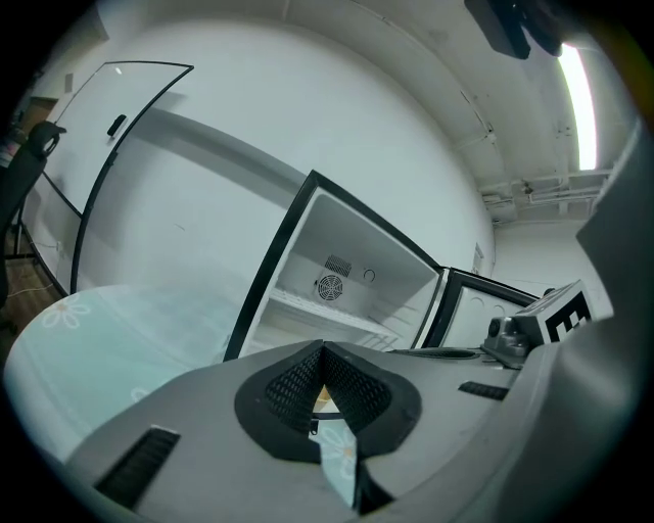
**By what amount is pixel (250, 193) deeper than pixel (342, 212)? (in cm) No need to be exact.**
46 centimeters.

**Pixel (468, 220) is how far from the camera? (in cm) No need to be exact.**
137 centimeters.

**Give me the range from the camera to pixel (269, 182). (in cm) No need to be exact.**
76 centimeters.

